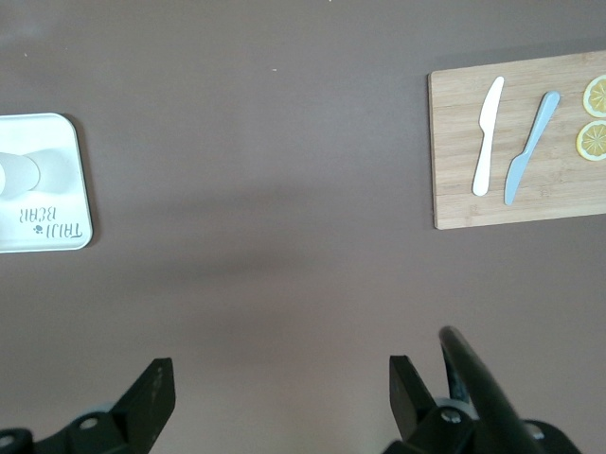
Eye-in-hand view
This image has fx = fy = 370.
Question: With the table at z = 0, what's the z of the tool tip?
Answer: 43.9cm

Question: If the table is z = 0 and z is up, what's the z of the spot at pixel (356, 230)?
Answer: 0.0cm

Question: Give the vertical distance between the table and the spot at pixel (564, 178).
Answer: 1.6cm

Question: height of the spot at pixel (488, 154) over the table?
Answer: 1.7cm

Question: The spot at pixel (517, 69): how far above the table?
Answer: 1.6cm

